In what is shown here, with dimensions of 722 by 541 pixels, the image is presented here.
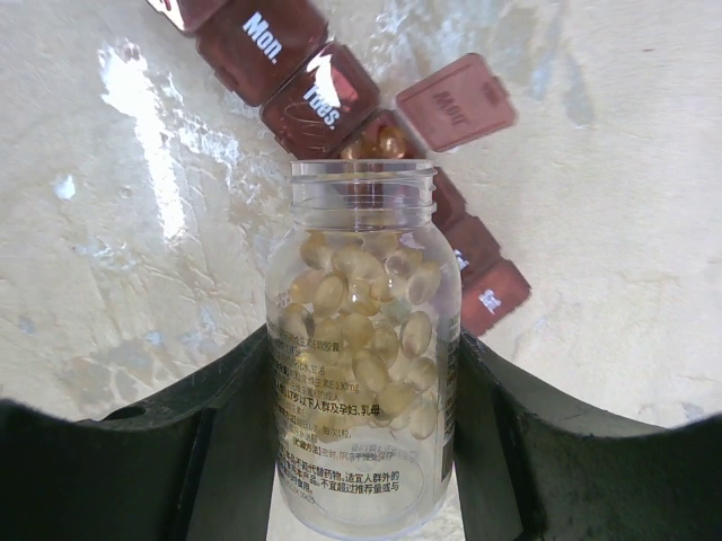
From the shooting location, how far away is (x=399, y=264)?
0.329 feet

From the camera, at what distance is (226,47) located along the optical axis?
0.145 metres

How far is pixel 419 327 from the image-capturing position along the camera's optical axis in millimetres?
102

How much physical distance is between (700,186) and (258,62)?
226 mm

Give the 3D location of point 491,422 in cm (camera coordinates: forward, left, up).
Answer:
(8.9, -2.4, -2.9)

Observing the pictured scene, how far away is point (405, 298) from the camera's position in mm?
100

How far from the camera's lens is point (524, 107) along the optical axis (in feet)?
0.641

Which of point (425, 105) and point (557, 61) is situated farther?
point (557, 61)

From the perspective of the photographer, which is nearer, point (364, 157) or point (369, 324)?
point (369, 324)

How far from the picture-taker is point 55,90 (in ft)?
0.533

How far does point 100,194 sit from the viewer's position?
18.0 centimetres

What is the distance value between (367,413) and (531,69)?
0.540ft

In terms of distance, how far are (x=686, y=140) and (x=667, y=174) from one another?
0.057 feet

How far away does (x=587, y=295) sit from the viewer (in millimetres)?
246

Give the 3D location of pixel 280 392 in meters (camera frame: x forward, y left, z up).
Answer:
(0.111, 0.023, -0.029)

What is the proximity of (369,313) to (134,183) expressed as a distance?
135mm

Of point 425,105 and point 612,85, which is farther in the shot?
point 612,85

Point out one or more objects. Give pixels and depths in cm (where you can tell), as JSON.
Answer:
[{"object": "small clear bottle", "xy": [363, 338]}, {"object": "containers", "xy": [296, 79], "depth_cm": 15.4}]
